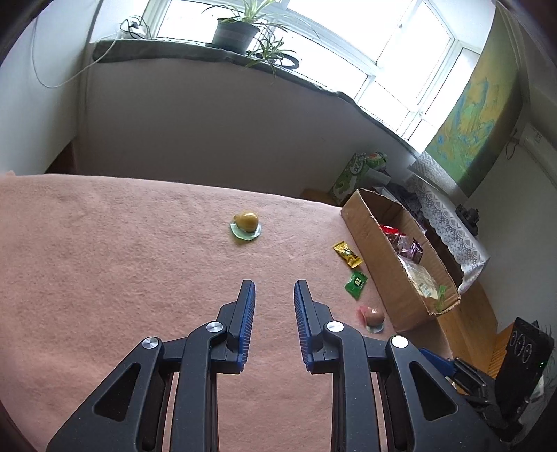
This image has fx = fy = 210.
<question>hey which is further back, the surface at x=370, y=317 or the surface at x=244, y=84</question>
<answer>The surface at x=244, y=84</answer>
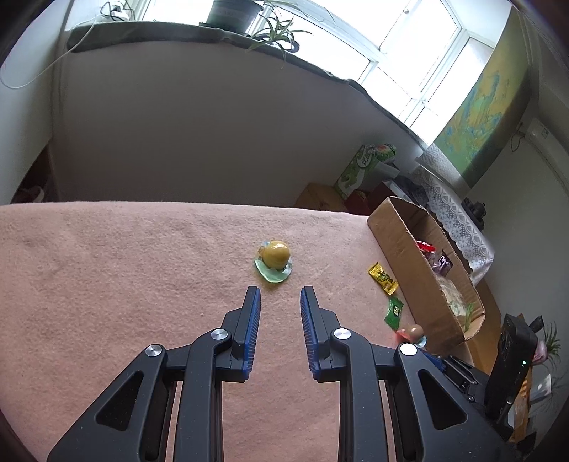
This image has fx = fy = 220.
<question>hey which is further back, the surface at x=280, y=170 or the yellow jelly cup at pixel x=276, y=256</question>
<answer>The surface at x=280, y=170</answer>
